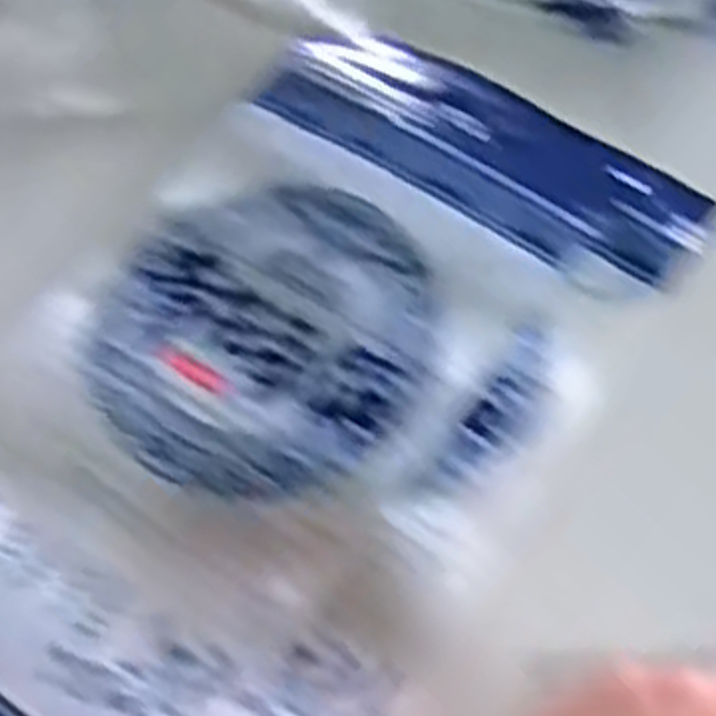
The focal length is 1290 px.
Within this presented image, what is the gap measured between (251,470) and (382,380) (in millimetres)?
54

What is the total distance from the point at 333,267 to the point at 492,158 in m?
0.086

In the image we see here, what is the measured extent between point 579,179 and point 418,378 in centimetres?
11.8

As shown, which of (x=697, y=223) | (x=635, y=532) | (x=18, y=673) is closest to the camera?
(x=18, y=673)

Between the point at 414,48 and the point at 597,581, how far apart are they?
246 millimetres

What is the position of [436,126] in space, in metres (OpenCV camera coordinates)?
(0.031, -0.093, 0.509)

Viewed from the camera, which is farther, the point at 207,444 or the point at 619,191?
the point at 619,191

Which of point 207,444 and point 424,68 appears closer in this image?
point 207,444

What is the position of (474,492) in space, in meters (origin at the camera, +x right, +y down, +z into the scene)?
(0.039, 0.045, 0.431)

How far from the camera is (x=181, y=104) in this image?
1.743 feet

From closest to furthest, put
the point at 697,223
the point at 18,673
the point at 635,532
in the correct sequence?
the point at 18,673 → the point at 635,532 → the point at 697,223

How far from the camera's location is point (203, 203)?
0.489 metres

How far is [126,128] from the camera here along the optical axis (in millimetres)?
528

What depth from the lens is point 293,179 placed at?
0.490m

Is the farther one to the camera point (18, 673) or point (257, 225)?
point (257, 225)

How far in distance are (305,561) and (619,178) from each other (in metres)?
0.203

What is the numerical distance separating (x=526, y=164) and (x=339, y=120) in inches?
2.98

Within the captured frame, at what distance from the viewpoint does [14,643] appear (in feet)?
1.326

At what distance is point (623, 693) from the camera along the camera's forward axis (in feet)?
1.037

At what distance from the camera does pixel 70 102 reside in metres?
0.531

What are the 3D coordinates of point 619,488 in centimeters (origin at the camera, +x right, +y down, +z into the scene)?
(9.0, 4.5, 44.1)

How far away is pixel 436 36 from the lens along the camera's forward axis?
55.4 centimetres

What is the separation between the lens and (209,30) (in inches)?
21.10
